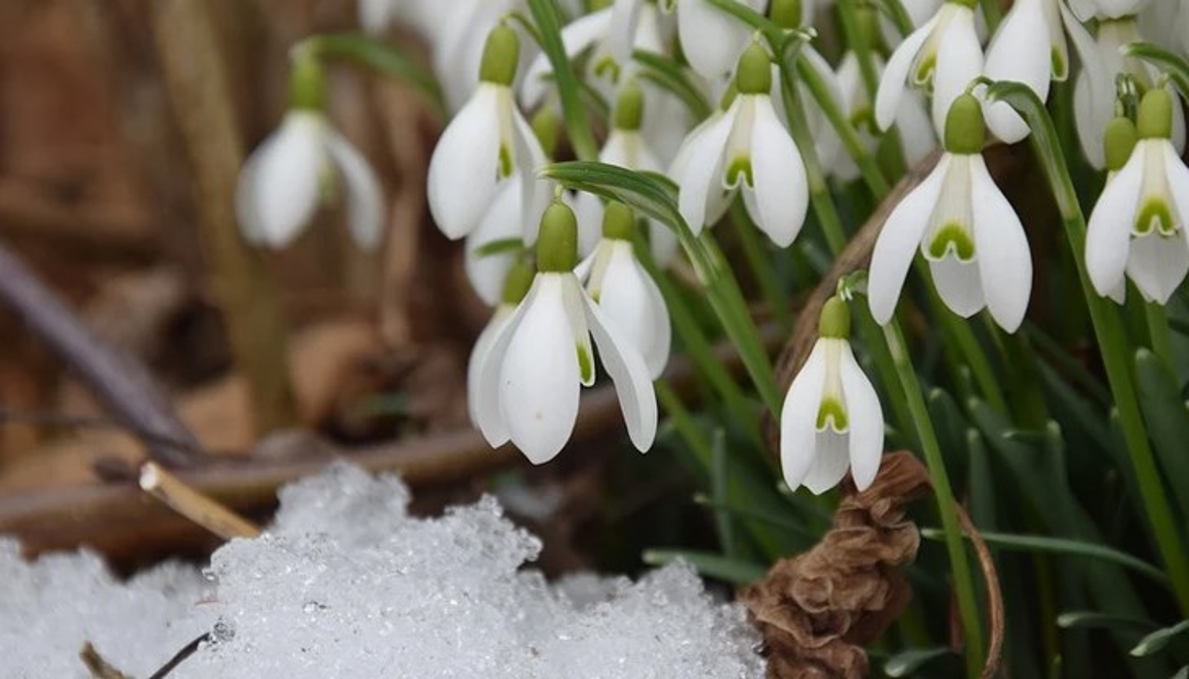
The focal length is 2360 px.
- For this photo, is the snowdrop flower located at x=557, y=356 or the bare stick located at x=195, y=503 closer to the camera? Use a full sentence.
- Between the snowdrop flower located at x=557, y=356 and the bare stick located at x=195, y=503, the one more in the foreground is the snowdrop flower.
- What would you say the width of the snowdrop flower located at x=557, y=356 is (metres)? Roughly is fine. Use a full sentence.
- To grasp the snowdrop flower located at x=557, y=356, the gripper must open about 0.02 m.
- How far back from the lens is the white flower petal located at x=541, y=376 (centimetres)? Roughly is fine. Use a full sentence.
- In camera coordinates, the white flower petal located at x=541, y=376 has a depth of 28 cm.
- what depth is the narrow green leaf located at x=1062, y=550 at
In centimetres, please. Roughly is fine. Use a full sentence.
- From the lens, the narrow green leaf located at x=1062, y=550 is about 31 cm away.
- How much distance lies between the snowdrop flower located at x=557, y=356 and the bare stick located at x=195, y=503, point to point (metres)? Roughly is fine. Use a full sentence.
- The direct distance between the snowdrop flower located at x=557, y=356 and the bare stick located at x=195, y=503 works out to 0.09 m.
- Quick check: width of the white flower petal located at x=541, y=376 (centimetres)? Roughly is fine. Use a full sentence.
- The white flower petal located at x=541, y=376 is roughly 1 cm across.
